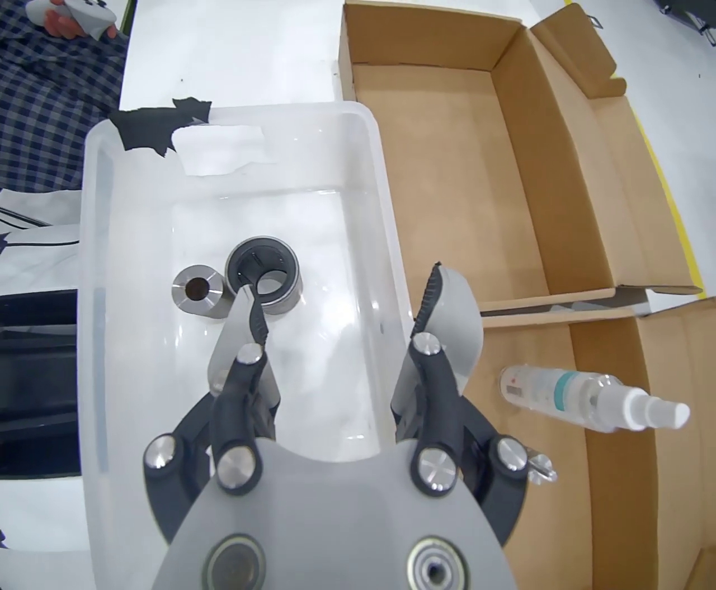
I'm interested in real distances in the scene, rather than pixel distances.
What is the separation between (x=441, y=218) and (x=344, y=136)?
0.137 m

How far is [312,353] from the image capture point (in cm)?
25.0

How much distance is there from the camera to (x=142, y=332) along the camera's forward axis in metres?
0.231

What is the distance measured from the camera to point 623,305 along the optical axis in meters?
0.220

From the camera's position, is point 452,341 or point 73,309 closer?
point 452,341

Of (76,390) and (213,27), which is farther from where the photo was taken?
(76,390)

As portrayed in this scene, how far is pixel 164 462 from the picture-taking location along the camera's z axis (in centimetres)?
6.6

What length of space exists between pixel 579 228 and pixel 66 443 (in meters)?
0.834

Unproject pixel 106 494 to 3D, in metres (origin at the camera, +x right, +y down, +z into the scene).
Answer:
(-0.133, 0.115, 0.135)

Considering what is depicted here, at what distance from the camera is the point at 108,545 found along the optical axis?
0.418ft

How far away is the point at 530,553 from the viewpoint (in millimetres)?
233

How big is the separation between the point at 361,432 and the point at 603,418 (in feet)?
0.597

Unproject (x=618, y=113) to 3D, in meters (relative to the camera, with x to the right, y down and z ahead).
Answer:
(0.422, -0.269, 0.366)

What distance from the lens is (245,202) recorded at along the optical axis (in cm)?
27.0

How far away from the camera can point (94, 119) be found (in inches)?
15.57

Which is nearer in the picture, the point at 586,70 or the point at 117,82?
the point at 586,70

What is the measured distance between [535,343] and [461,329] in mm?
241

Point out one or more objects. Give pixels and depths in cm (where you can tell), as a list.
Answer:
- small steel bush (196,291): 20.6 cm
- clear tub (386,213)
- bearing ring (251,262)
- spray bottle (565,391): 18.7 cm
